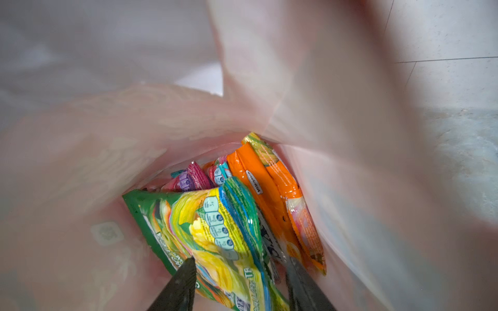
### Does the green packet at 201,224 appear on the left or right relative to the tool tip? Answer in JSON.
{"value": "left"}

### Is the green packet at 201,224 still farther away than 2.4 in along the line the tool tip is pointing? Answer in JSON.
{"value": false}

